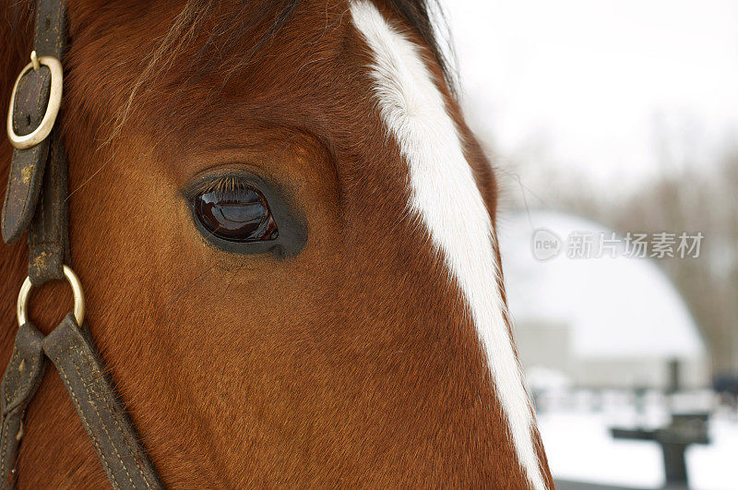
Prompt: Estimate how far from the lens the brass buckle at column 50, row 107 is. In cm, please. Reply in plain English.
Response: Its depth is about 47.3 cm.

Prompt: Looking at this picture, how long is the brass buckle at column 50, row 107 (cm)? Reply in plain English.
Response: Roughly 4.9 cm.

